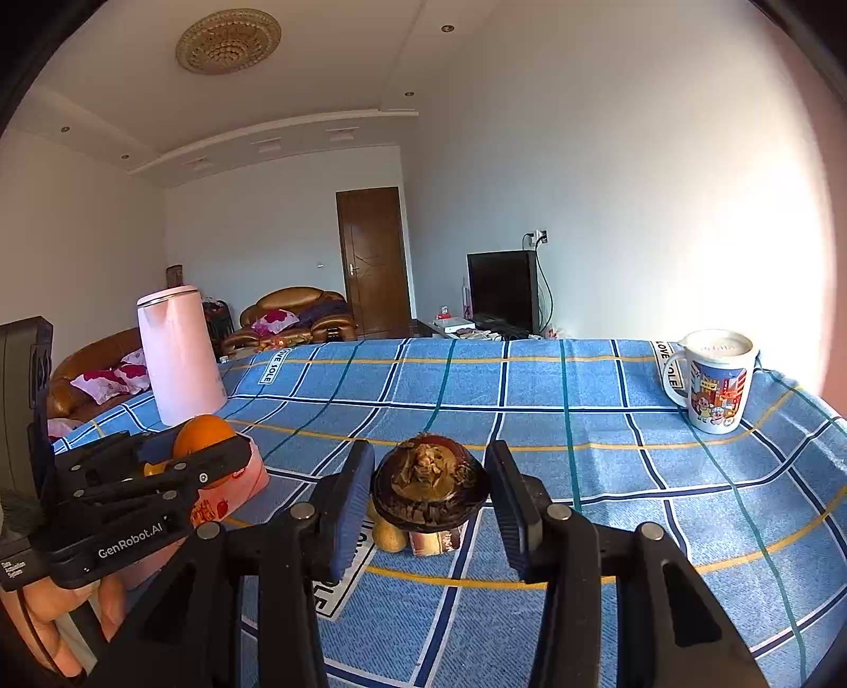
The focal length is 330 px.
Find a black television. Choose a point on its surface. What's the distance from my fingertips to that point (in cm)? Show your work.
Where the fingertips would meet: at (430, 454), depth: about 12.9 cm
Black television: at (504, 278), depth: about 178.4 cm
Ahead = object depth - fingertip depth = 178.4 - 12.9 = 165.5 cm
Right of the fingertips: about 43.8 cm
Down from the fingertips: about -53.3 cm
Straight-line distance = sqrt(ahead^2 + right^2 + down^2) = sqrt(165.5^2 + 43.8^2 + (-53.3)^2) = 179.3 cm
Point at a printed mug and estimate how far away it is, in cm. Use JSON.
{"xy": [704, 354], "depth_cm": 24.3}
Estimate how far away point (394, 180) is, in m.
4.08
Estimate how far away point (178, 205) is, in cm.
315.2
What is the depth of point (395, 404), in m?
0.42
